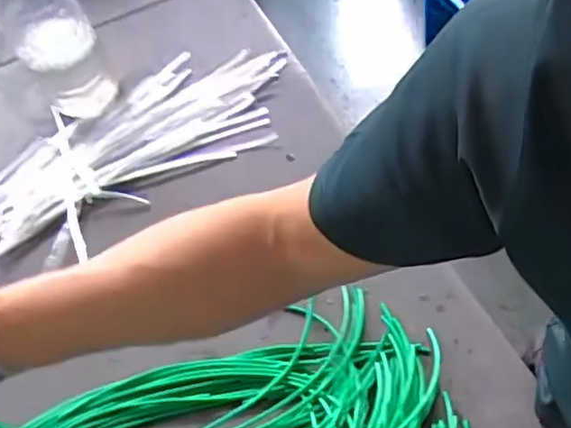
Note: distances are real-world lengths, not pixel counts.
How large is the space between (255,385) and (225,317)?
0.23m

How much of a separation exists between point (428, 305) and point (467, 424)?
0.13 m

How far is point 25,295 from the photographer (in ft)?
1.47

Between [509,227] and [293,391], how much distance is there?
0.41m

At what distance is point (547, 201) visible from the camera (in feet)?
0.86

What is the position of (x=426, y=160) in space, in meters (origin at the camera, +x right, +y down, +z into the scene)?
(0.068, -0.025, 0.297)

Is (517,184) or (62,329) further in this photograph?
(62,329)

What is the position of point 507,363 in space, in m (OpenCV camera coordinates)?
(0.223, 0.150, 0.608)

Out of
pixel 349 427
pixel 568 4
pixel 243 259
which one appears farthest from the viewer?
pixel 349 427

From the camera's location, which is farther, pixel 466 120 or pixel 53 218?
pixel 53 218

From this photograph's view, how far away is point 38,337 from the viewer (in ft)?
1.45

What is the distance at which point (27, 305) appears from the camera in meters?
0.44

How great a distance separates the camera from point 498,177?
0.856 feet

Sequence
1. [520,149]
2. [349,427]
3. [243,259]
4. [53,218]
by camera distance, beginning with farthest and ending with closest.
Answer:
[53,218] → [349,427] → [243,259] → [520,149]

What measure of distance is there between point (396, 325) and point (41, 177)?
47.6cm

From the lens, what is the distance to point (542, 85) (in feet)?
0.76

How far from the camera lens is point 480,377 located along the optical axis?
609mm

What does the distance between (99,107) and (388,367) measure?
570mm

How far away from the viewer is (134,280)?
0.43 meters

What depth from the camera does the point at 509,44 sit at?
0.795ft

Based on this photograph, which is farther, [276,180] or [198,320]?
[276,180]

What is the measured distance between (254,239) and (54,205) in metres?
0.45

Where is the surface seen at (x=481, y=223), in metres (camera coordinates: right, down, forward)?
(0.097, 0.005, 0.302)
